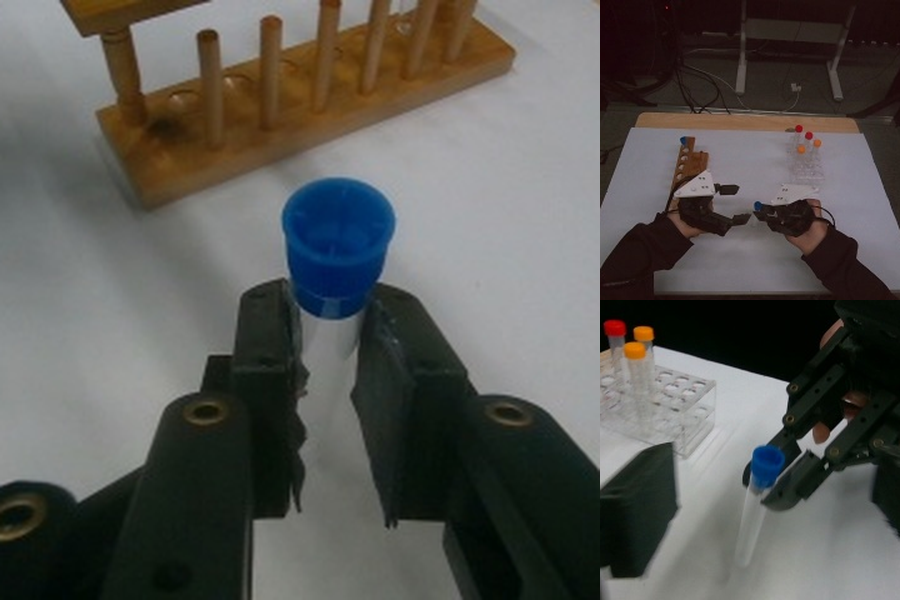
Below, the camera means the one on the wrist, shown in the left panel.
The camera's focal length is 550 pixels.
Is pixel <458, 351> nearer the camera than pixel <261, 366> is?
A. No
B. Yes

A.

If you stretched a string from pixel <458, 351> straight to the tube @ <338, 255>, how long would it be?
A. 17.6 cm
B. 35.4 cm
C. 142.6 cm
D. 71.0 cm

A.

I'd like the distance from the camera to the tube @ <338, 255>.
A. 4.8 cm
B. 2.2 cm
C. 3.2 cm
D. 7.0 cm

D.

